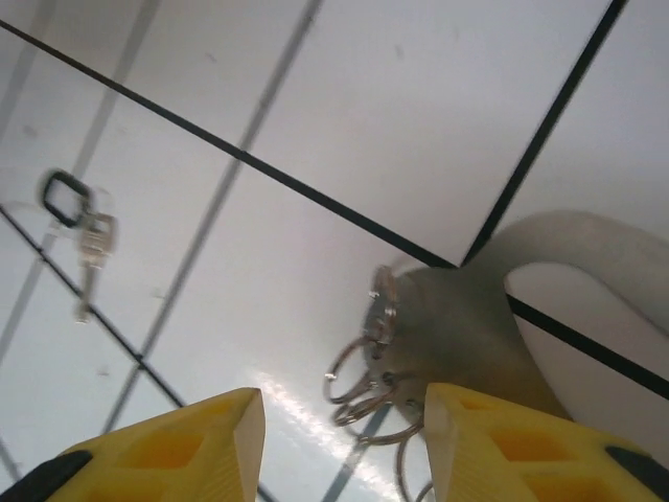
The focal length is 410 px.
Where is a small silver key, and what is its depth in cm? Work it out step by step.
Location: (98, 229)
Edge pixels: (79, 322), (102, 215)
Span in pixels = √((102 − 79)² + (322 − 215)²) = 109 px
Physical span ≈ 5.4 cm
Depth = focal length × physical span ÷ span in pixels = 410 × 5.4 ÷ 109 = 20.3 cm
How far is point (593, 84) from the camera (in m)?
0.112
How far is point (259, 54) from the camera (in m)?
0.169
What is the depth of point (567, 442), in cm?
6.4
